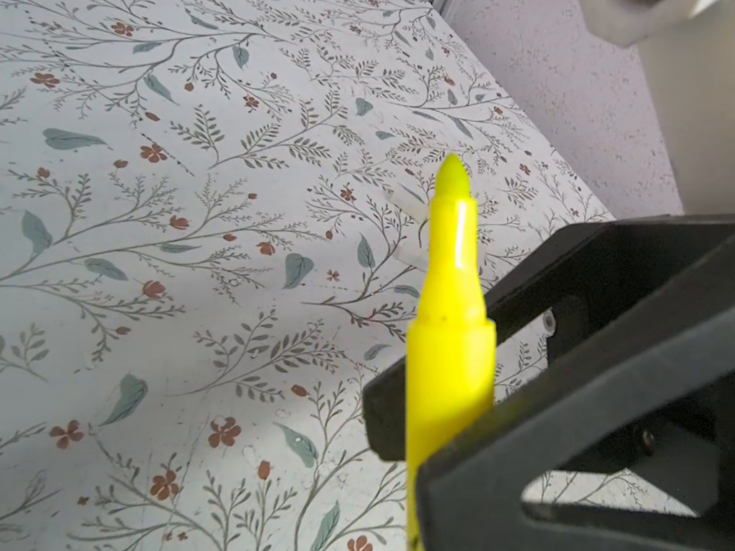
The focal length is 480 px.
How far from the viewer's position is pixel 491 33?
743 mm

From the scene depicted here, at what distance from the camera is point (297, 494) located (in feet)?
0.88

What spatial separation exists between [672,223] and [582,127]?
25.19 inches

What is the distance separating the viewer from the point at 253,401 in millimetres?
292

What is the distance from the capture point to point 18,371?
265mm

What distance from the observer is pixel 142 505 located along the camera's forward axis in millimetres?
245

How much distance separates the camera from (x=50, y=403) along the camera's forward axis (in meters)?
0.26

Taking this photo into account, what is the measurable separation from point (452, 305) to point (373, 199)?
0.36 meters

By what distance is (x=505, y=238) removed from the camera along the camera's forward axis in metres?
0.48

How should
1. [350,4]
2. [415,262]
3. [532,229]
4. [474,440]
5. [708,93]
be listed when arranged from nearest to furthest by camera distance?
1. [474,440]
2. [708,93]
3. [415,262]
4. [532,229]
5. [350,4]

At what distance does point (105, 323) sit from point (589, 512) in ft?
0.92

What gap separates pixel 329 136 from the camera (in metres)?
0.46

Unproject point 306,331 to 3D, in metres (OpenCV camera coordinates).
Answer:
(-0.038, 0.036, 0.332)

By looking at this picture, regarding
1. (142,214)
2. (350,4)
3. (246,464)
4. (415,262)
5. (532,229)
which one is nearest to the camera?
(246,464)

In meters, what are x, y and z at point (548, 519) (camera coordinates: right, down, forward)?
(0.029, 0.037, 0.070)

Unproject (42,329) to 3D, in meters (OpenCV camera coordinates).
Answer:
(-0.162, 0.028, 0.280)

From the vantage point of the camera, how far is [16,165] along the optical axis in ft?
1.10

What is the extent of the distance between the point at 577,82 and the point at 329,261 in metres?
0.50

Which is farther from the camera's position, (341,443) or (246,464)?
(341,443)

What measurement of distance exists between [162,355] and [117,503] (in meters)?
0.08

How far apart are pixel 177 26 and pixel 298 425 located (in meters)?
0.36

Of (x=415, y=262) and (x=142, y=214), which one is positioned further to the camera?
(x=415, y=262)

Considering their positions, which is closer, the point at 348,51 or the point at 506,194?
the point at 506,194
